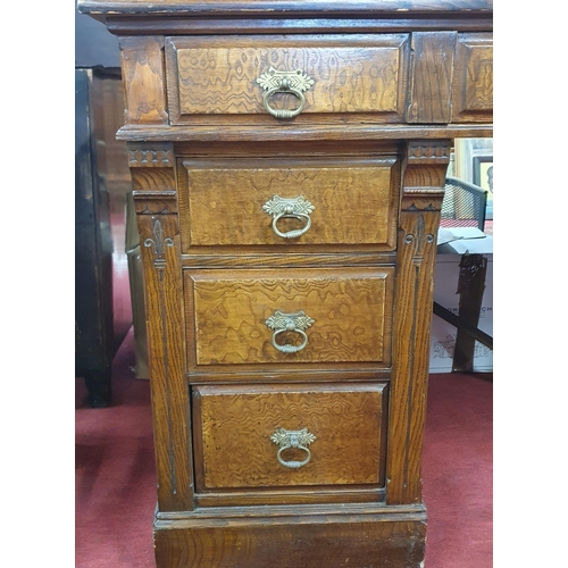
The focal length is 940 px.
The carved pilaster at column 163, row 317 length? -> 0.54m
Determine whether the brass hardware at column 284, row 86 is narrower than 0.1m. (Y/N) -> Y
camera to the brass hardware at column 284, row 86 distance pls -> 1.29m
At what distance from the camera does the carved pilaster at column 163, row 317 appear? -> 1.39m
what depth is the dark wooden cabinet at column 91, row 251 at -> 1.86m
